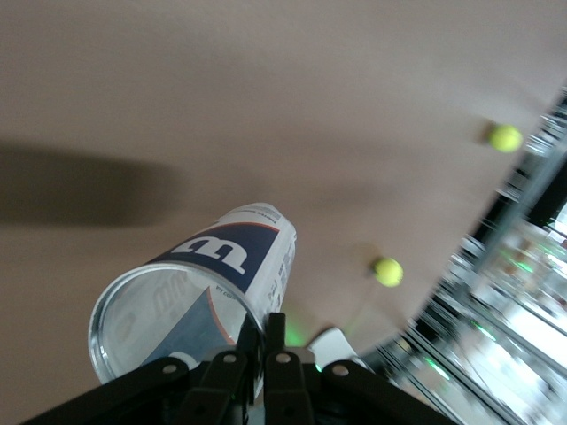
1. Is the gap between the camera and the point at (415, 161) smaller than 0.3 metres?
No
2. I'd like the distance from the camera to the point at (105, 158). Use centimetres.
The point at (105, 158) sits about 32.8 centimetres away.
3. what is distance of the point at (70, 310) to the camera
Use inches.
Roughly 15.4 inches from the viewpoint.
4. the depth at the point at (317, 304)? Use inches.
Roughly 31.1 inches.
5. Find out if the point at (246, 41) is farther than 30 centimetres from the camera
Yes
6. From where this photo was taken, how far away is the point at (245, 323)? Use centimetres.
The camera is 14.9 centimetres from the point at (245, 323).
